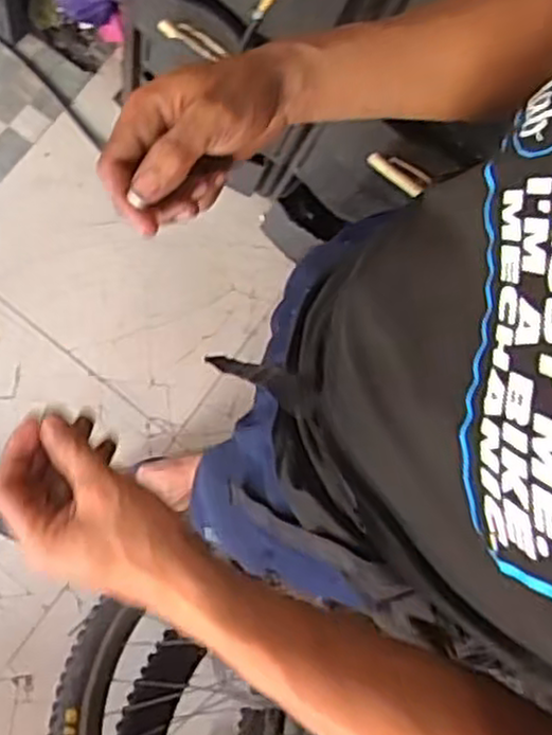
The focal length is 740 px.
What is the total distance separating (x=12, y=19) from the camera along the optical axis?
1370mm

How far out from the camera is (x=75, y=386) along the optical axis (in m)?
1.403

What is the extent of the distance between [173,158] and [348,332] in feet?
0.534

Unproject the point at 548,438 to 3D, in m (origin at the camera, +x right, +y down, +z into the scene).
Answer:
(0.089, 0.020, 0.283)

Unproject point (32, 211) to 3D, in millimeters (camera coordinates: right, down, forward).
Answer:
(-492, -317, 1401)

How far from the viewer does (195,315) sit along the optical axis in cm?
145.7

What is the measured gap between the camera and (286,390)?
575 mm

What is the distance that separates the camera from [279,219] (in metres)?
1.400

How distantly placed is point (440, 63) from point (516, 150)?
0.556ft

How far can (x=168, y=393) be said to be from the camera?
4.713 feet

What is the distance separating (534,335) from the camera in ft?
0.974

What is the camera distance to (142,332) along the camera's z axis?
1440 millimetres

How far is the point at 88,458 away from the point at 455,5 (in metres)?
0.358

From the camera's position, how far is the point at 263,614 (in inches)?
17.26

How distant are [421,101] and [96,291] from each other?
1.052 meters

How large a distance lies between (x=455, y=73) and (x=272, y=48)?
4.74 inches

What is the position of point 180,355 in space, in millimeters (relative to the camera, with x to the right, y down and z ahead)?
(-192, -31, 1450)
